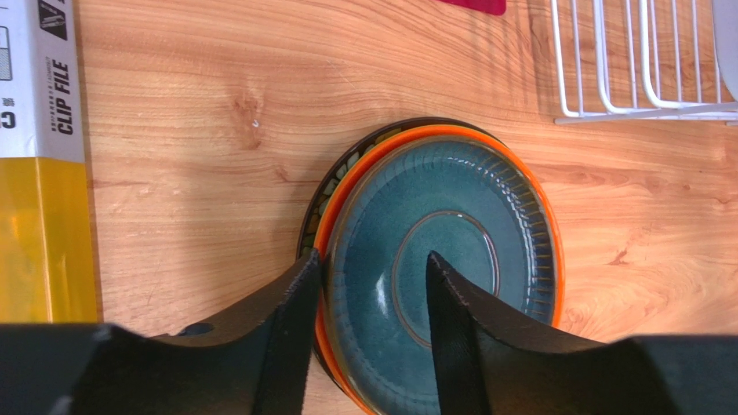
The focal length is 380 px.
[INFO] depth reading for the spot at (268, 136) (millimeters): 184
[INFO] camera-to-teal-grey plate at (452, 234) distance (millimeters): 190
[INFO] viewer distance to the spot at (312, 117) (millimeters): 193
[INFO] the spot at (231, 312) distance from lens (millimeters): 87
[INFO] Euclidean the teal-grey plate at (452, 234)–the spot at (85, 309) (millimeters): 160
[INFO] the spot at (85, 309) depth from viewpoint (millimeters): 143
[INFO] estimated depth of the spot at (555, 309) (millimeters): 204
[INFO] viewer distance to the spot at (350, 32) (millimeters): 204
